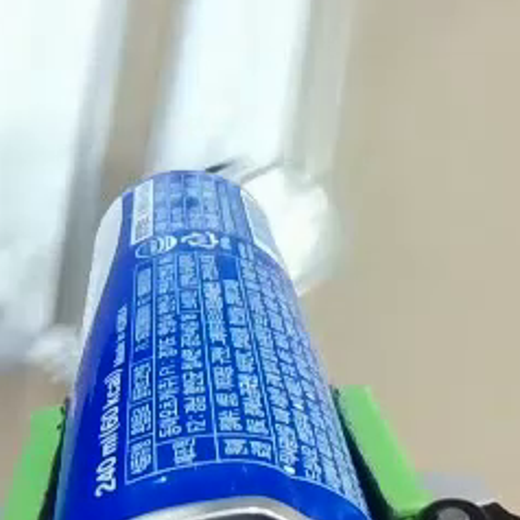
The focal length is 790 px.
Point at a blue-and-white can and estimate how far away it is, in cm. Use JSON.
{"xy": [213, 405], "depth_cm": 11.5}
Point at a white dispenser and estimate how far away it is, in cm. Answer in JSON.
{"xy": [57, 12], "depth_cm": 43.1}
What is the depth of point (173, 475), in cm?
10.1
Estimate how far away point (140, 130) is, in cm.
44.1
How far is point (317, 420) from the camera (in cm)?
11.8
